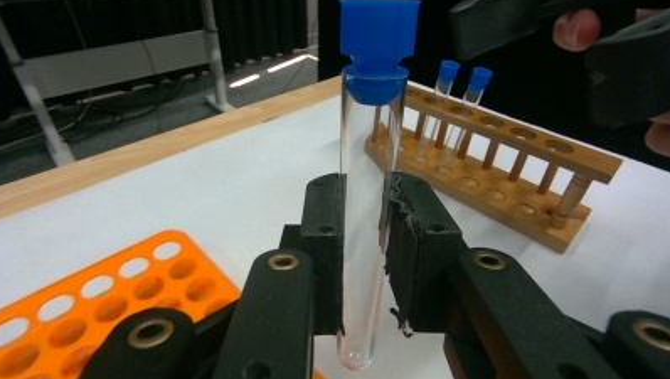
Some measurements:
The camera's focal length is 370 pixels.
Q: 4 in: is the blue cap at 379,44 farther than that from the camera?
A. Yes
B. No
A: B
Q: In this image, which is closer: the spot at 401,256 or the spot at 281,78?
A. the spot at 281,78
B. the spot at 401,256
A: B
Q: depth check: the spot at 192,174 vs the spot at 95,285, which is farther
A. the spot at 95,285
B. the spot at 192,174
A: B
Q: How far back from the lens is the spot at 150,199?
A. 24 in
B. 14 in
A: B
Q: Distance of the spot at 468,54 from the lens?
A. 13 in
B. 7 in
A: B
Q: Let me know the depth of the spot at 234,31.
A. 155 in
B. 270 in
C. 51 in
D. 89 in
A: D
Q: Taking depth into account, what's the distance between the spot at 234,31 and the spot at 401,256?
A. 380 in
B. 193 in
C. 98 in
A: C
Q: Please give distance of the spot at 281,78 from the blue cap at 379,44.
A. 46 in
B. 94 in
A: B
